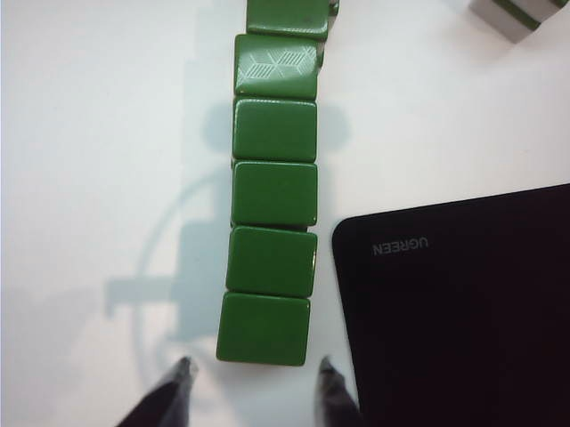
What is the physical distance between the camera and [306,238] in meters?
0.203

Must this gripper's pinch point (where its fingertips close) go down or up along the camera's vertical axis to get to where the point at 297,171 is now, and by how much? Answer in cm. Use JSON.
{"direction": "up", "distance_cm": 6.0}

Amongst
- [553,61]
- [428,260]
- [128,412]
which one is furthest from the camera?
[553,61]

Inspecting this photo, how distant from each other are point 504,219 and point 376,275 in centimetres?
9.3

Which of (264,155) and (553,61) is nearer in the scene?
(264,155)

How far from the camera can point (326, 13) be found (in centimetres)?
21.7

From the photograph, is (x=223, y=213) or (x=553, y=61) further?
(x=553, y=61)

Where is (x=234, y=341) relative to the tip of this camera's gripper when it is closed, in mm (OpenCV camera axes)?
(-19, 23, 99)

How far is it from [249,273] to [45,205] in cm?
12.8

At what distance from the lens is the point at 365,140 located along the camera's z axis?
25.9 cm

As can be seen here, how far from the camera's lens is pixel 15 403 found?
0.218 m

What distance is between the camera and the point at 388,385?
9.49 inches

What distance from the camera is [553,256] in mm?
264

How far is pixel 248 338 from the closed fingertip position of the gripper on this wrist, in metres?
0.103

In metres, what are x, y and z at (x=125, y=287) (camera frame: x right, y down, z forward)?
(-0.095, 0.042, 0.231)

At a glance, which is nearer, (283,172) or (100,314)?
(283,172)

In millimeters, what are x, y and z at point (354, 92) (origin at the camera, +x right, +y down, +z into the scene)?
(40, -79, 261)

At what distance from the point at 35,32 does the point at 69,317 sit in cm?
16.8

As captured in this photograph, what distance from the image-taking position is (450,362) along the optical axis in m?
0.247

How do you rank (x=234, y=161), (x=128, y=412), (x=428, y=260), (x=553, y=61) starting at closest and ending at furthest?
(x=234, y=161), (x=128, y=412), (x=428, y=260), (x=553, y=61)

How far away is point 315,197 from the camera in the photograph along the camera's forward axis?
0.676 feet

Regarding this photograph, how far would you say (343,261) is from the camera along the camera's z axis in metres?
0.245

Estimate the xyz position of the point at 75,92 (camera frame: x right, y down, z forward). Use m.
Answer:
(-0.127, -0.072, 0.238)

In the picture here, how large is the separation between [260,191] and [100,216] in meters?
0.100

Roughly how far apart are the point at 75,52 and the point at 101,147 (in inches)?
2.35

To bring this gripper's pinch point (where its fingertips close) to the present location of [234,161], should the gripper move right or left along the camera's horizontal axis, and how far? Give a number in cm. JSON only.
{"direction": "left", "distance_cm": 2.0}

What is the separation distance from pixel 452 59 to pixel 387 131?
2.73 inches
